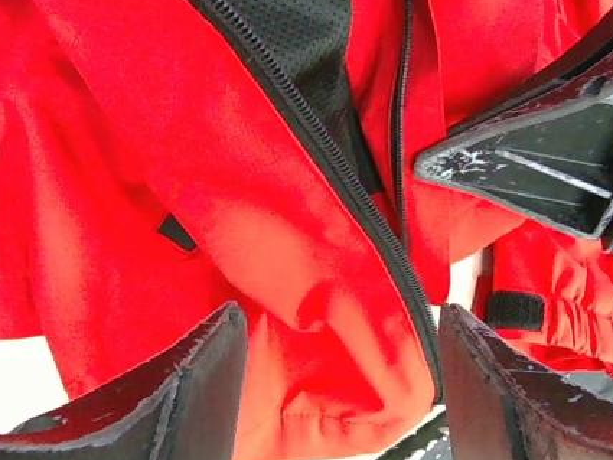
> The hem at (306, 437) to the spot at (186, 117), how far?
5.6in
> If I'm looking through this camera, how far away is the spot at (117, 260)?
7.9in
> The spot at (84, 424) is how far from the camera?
2.9in
